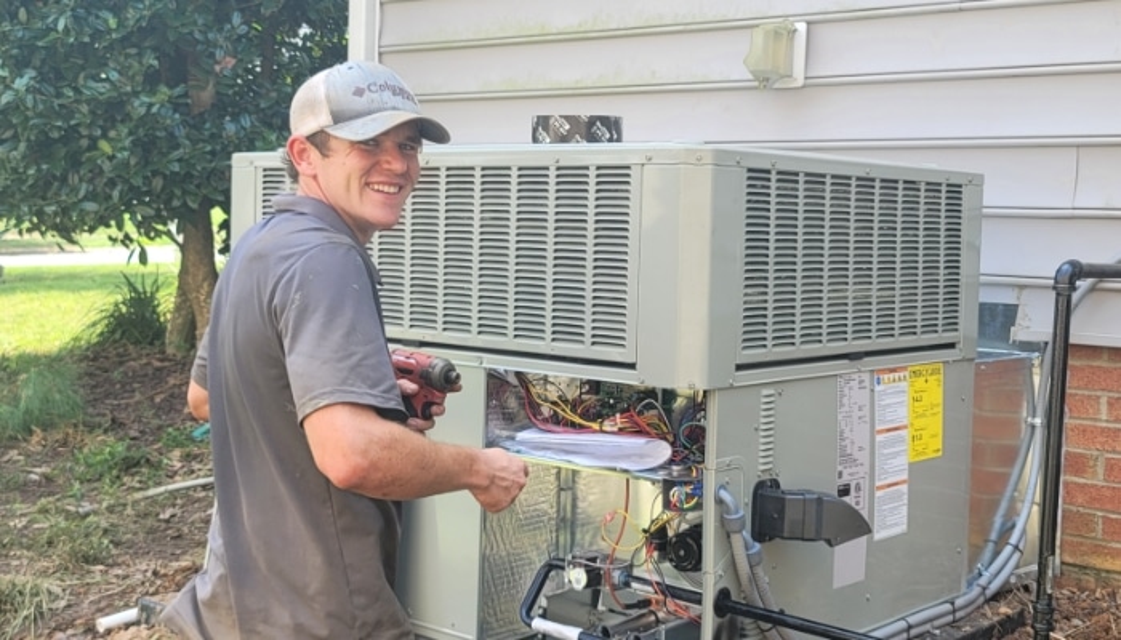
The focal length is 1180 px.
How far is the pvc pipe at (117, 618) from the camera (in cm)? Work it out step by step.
Endpoints: (94, 627), (139, 613)
Actual size ≈ 16.4 cm
Size in the image = √((139 - 94)² + (627 - 613)²) = 47 px
Depth = focal length × actual size / size in the image = 1180 × 16.4 / 47 = 411.7 cm
